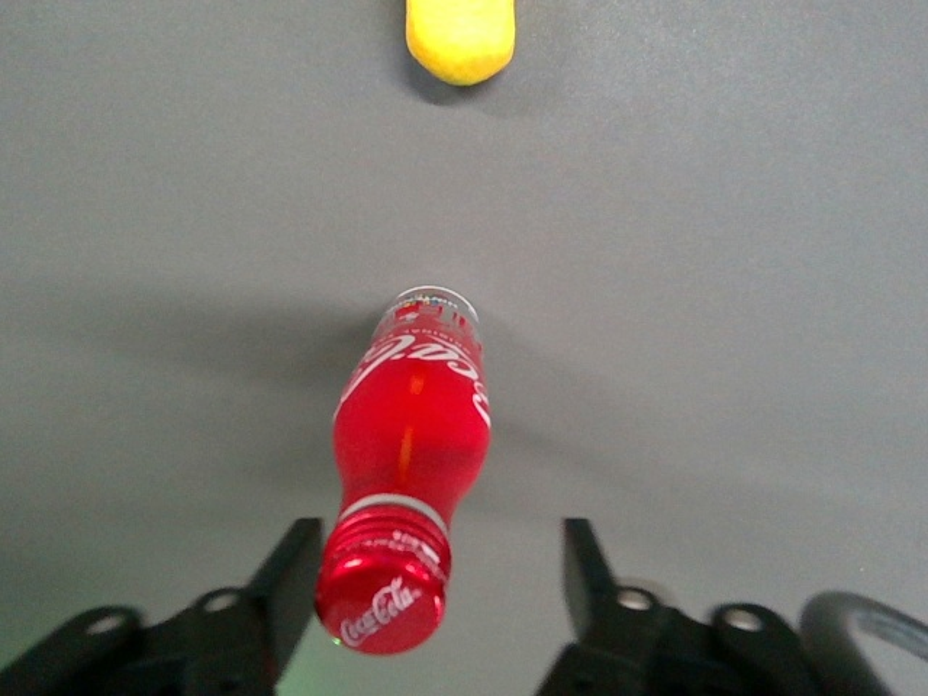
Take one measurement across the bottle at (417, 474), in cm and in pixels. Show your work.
Real size ~ 4.0 cm
Opposite edges: (335, 452), (469, 488)
Size in pixels = sqrt((469 - 335)**2 + (488 - 452)**2) = 139 px
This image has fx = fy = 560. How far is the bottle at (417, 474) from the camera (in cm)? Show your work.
Depth = focal length * real size / size in pixels = 560 * 4.0 / 139 = 16.1 cm
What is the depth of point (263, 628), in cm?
10.7
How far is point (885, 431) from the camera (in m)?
0.31
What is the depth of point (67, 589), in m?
0.33
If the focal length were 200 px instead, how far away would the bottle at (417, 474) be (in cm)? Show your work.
Depth = focal length * real size / size in pixels = 200 * 4.0 / 139 = 5.8 cm
